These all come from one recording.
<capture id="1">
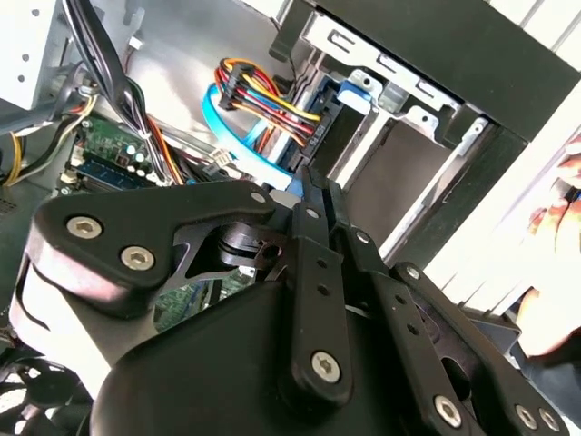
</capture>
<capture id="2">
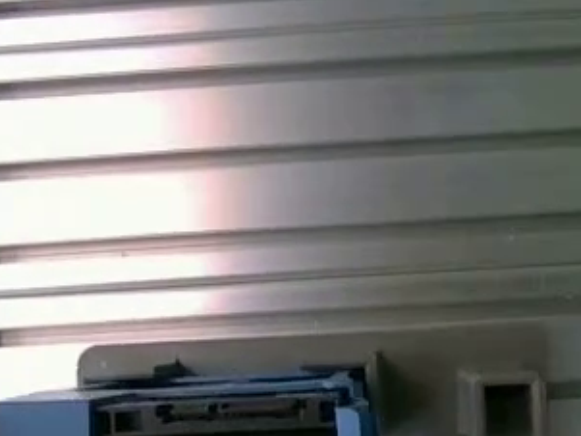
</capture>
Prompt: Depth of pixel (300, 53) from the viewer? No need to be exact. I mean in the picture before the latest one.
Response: about 310 mm

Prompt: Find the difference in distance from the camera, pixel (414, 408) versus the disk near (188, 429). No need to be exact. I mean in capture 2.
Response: about 136 mm

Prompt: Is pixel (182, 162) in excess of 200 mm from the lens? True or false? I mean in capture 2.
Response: true

